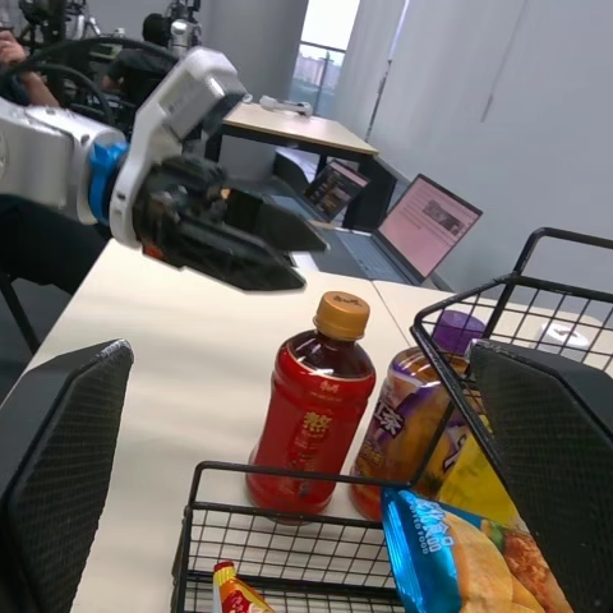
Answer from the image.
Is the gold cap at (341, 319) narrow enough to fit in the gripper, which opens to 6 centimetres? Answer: Yes
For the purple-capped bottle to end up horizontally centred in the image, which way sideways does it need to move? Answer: Left
